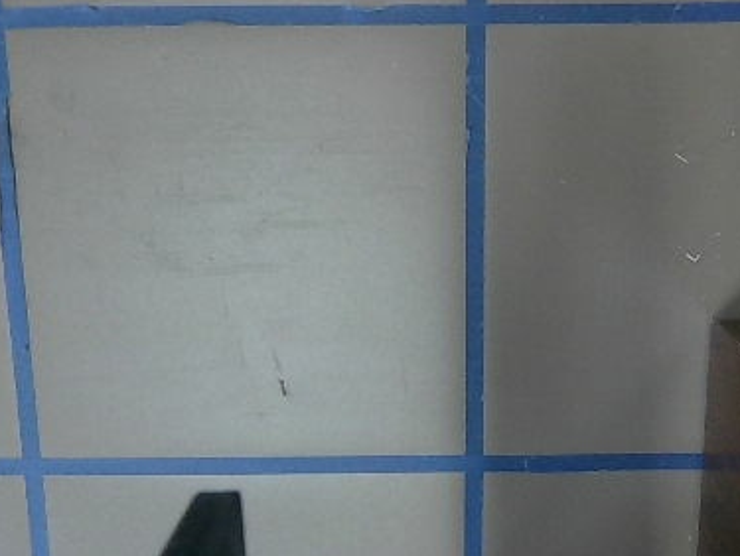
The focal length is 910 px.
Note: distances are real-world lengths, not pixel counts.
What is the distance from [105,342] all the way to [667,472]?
0.31 metres

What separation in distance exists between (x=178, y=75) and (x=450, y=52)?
0.457 feet

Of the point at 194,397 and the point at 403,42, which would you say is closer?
the point at 403,42

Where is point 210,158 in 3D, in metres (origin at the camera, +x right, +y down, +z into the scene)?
(-0.082, -0.062, 0.477)

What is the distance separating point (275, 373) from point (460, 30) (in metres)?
0.20

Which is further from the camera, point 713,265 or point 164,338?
point 164,338

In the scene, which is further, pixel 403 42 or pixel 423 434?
pixel 423 434

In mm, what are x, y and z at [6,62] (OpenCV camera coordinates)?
(-184, -110, 476)

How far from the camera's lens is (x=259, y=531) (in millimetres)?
508

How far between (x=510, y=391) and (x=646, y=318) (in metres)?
0.08

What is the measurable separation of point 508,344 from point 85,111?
24.9 cm

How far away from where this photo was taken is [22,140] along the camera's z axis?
1.584ft

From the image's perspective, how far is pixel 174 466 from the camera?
1.662 feet

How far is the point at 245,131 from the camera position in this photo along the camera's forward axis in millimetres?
473

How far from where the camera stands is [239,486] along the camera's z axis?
1.656ft

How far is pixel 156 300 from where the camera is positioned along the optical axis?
492 millimetres

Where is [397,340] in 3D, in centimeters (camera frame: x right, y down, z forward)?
(1.5, 3.3, 48.5)

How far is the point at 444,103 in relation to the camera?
0.46m

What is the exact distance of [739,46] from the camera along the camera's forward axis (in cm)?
44.4

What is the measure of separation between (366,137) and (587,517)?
23.7 cm

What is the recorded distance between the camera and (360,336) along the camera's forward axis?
48.6 cm
